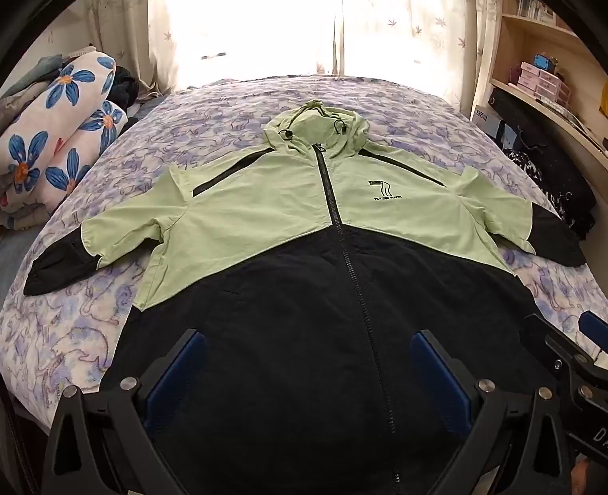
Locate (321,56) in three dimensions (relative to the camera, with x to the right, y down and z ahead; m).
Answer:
(0.094, -1.062, 1.049)

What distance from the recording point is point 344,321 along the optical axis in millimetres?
238

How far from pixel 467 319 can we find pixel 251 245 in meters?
0.291

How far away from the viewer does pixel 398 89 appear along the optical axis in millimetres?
917

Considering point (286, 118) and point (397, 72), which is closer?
point (286, 118)

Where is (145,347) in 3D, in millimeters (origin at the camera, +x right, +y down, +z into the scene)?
(-175, 107, 211)

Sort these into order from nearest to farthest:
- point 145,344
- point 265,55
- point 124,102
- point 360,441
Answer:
point 360,441
point 145,344
point 124,102
point 265,55

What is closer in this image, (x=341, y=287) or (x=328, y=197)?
(x=341, y=287)

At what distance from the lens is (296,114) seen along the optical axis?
0.590 meters

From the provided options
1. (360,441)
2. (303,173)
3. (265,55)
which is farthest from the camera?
(265,55)

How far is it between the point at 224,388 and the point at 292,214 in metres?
0.265

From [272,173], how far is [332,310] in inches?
11.92

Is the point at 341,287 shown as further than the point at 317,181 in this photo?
No

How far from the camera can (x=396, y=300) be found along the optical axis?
0.260 metres

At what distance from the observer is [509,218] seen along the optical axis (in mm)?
382

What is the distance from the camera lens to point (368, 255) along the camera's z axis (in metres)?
0.313

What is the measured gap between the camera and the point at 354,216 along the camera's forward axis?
0.375 m

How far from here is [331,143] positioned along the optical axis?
0.512m

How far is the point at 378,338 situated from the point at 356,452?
115 mm

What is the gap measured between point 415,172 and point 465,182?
0.110 m

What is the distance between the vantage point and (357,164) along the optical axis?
473 millimetres

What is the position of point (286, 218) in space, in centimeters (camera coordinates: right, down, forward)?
(-2.5, -4.4, 36.4)

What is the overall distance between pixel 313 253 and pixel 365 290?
84mm
